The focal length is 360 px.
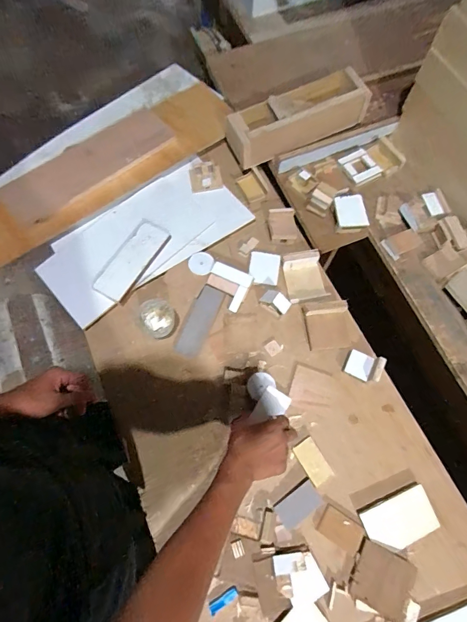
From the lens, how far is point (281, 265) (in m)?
0.788

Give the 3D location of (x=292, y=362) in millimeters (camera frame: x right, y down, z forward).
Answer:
(119, 104, 718)

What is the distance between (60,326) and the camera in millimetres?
1494

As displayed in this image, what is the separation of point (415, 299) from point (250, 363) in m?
0.377

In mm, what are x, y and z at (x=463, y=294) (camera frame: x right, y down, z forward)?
(463, -33, 717)

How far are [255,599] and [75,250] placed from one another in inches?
29.50

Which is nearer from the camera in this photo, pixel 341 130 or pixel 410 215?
pixel 410 215

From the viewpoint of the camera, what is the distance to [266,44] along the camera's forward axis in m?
1.010

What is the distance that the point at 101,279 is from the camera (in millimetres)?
755

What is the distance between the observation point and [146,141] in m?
0.858

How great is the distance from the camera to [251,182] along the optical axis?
857 mm

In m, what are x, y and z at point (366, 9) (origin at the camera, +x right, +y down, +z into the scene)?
(0.371, -0.841, 0.994)

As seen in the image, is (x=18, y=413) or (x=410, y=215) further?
(x=410, y=215)

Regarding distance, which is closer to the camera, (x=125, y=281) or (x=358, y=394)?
(x=358, y=394)

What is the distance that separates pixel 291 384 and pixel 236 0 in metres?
1.092

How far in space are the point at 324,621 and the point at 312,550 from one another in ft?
0.299

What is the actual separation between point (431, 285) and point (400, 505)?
17.17 inches

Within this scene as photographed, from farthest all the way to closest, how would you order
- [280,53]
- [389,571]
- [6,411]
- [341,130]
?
[280,53] > [341,130] > [389,571] > [6,411]

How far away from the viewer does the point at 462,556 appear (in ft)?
1.993

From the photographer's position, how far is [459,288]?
72.0 centimetres

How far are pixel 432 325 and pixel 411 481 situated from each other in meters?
0.303

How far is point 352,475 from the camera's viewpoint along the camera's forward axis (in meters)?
0.642

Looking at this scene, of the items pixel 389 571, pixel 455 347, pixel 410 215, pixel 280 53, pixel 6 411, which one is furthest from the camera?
pixel 280 53
